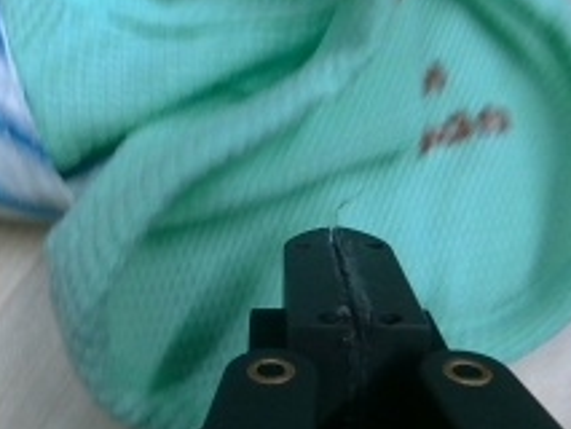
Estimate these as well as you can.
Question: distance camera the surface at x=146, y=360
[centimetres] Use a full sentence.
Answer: Relative to the camera, the surface at x=146, y=360 sits at a depth of 9.7 cm.

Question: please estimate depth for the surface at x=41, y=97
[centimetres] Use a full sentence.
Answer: Relative to the camera, the surface at x=41, y=97 sits at a depth of 11.7 cm.

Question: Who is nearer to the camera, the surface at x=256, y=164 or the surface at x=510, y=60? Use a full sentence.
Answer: Measured from the camera, the closer of the surface at x=256, y=164 and the surface at x=510, y=60 is the surface at x=256, y=164.

